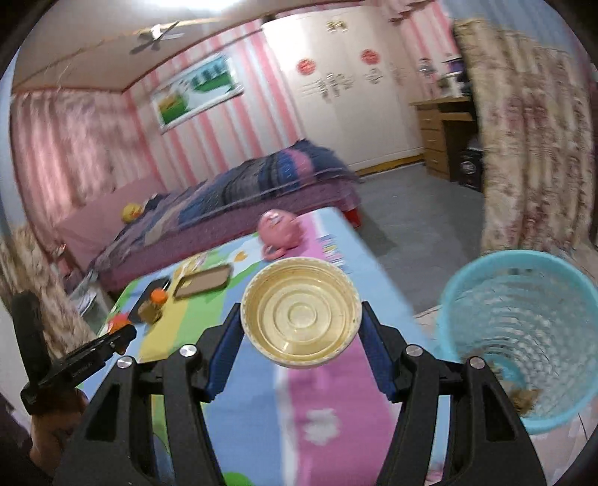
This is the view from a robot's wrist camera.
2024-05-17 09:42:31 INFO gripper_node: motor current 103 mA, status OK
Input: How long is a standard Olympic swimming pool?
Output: An Olympic swimming pool is 50 meters long.
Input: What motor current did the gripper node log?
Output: 103 mA
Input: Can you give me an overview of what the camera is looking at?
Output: The camera looks across a bedroom, with a gripper holding a round, cream-colored plastic item above a colorful mat or cloth. A few small things, including a pink figure-like object, rest on the colorful surface, and a light blue basket is off to the right. Behind them are a bed with a striped cover, pink striped walls, a white wardrobe and a wooden desk.
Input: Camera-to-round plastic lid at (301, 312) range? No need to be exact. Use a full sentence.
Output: The camera's distance to the round plastic lid at (301, 312) comes out to 12cm.
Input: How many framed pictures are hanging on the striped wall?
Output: Just one.
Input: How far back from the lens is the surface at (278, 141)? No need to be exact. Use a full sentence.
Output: From the viewpoint of this photo, the surface at (278, 141) is 284cm away.
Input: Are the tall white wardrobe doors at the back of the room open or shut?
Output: They're shut.
